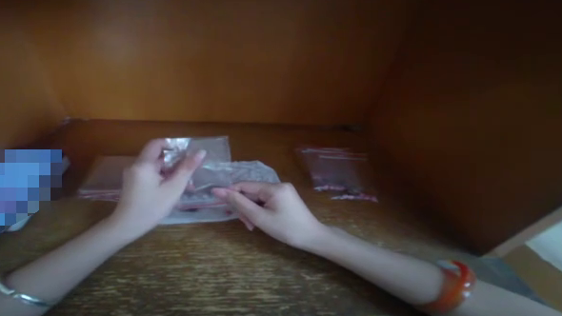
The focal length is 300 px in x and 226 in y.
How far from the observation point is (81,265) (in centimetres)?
23.3

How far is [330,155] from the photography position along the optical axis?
0.471m

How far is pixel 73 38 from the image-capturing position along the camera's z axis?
0.436 meters

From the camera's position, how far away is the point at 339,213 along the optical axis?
0.396 meters

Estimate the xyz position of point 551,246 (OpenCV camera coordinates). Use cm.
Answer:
(36.2, 16.0, 48.6)

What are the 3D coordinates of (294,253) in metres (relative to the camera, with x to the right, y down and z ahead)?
(0.013, 0.134, 0.329)

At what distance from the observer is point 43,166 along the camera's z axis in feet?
1.123

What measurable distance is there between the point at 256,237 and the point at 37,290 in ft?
0.681

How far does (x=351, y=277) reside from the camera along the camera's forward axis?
1.037ft

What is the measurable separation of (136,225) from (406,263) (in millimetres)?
244

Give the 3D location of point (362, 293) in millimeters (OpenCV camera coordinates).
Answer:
(74, 168, 303)

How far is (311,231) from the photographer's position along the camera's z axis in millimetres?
295

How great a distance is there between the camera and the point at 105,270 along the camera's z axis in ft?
0.891

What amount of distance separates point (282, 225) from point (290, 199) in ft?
0.111

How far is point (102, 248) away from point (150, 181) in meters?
0.087

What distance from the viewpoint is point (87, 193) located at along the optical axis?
1.111 ft

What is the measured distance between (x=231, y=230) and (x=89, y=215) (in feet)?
0.547

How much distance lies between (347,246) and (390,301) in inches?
3.00
